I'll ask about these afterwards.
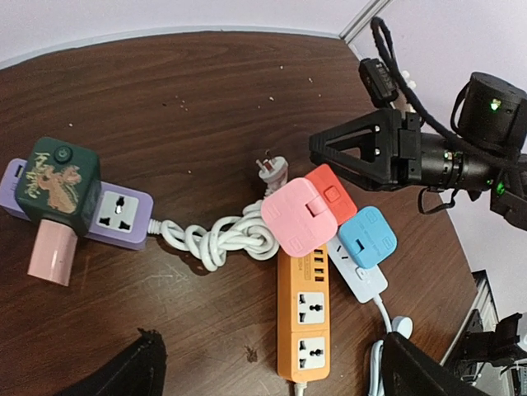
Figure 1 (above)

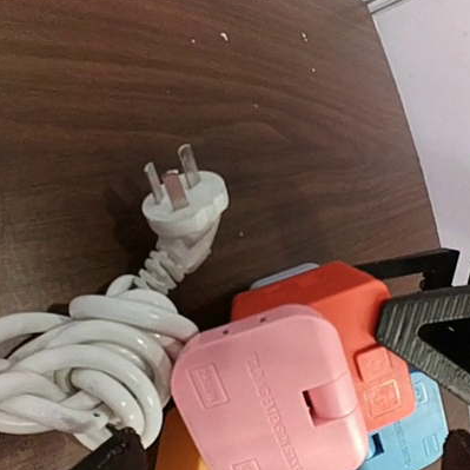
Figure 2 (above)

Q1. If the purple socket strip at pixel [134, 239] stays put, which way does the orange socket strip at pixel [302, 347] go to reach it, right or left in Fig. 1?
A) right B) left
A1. B

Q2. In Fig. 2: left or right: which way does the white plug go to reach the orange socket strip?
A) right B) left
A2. A

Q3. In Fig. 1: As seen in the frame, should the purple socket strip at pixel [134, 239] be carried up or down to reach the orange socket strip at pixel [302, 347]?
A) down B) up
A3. A

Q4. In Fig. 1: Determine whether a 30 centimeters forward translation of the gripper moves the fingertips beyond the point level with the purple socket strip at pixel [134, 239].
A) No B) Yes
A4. B

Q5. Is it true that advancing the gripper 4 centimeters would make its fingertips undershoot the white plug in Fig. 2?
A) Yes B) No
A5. A

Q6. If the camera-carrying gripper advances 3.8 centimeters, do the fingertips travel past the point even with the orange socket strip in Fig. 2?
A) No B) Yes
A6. A

